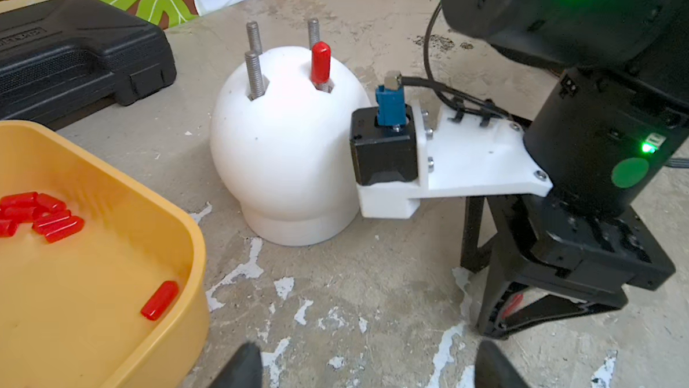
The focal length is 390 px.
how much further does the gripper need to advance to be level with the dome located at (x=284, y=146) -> 5.9 in
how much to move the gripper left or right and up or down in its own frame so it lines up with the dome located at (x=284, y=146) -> 2.1 in to the left, 0.8 in down
